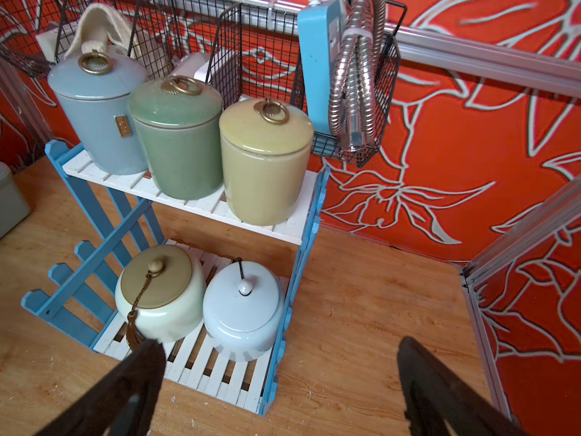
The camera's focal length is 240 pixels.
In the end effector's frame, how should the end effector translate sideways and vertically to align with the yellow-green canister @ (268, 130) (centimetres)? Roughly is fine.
The alignment correction needed for the yellow-green canister @ (268, 130) in the end effector's frame is 1 centimetre left and 6 centimetres up.
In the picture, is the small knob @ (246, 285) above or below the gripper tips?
In the picture, the small knob @ (246, 285) is above the gripper tips.
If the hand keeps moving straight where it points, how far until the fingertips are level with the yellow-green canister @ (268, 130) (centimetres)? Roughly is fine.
Something like 13 centimetres.
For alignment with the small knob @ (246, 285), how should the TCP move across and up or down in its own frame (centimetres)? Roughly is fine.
The alignment correction needed for the small knob @ (246, 285) in the gripper's own frame is 5 centimetres left and 15 centimetres down.
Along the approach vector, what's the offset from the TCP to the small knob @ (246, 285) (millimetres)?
That'd be 197 millimetres.
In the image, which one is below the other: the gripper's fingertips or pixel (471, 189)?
The gripper's fingertips appear below pixel (471, 189) in the image.
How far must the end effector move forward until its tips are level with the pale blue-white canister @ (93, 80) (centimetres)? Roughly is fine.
The pale blue-white canister @ (93, 80) is 17 centimetres ahead.
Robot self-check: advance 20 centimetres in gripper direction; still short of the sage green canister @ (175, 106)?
no
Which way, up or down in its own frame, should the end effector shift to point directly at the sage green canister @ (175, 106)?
To aim directly at the sage green canister @ (175, 106), the end effector must shift, in its own frame, up.
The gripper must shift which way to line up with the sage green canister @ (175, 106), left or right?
left
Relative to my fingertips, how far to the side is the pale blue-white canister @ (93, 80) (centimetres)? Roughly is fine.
For the pale blue-white canister @ (93, 80): 16 centimetres left.
